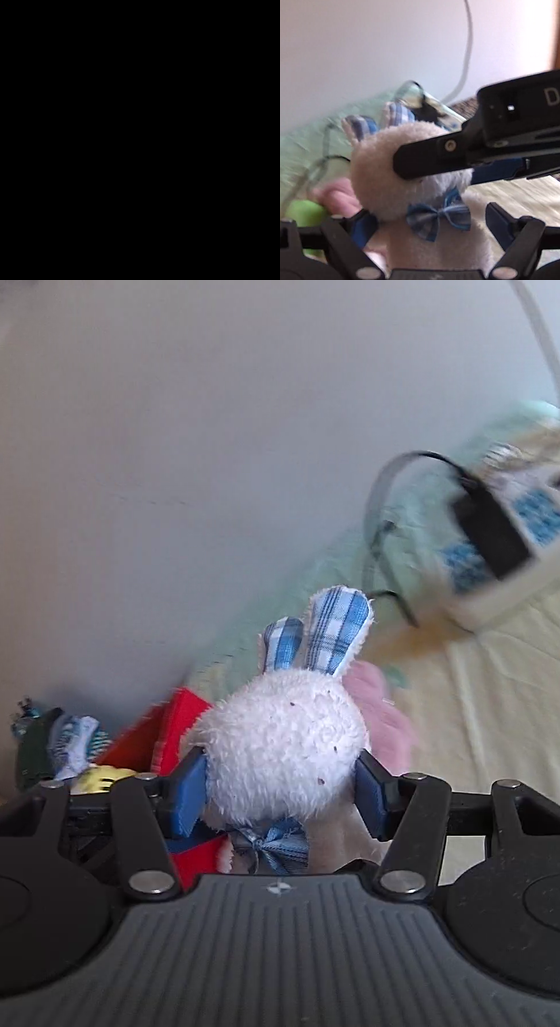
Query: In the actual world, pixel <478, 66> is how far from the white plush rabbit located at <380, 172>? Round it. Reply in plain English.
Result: Close to 82 cm.
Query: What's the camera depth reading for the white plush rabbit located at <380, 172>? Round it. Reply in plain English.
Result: Close to 13 cm.
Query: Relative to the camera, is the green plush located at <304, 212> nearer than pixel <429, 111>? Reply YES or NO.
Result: YES
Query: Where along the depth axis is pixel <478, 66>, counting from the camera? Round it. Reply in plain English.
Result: It's roughly 85 cm from the lens.
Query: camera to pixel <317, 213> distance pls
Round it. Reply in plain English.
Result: Roughly 28 cm.
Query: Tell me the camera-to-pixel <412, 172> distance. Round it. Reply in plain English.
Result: Somewhere near 12 cm.
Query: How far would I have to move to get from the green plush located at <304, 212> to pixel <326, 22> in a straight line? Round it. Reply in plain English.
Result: The distance is about 46 cm.
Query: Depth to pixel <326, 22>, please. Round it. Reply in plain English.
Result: About 50 cm from the camera.
